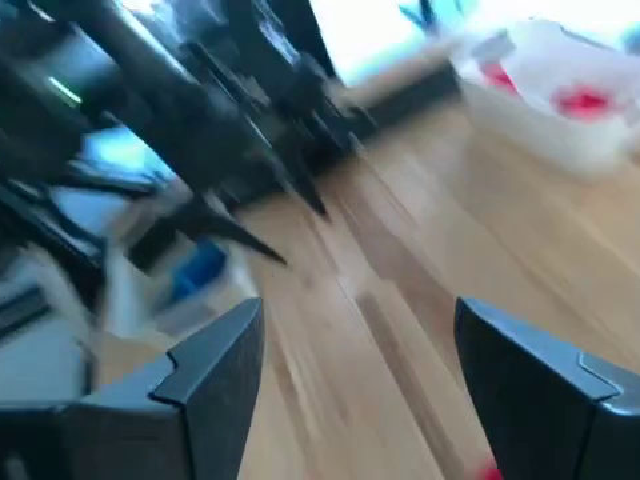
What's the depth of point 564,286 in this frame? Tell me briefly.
Approximately 14.7 inches.
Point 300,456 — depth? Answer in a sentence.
Point 300,456 sits about 14.3 inches away.
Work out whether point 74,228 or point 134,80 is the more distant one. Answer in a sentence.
My answer is point 74,228.
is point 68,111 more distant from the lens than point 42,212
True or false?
false
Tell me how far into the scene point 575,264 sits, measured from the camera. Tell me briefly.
Looks like 15.0 inches.
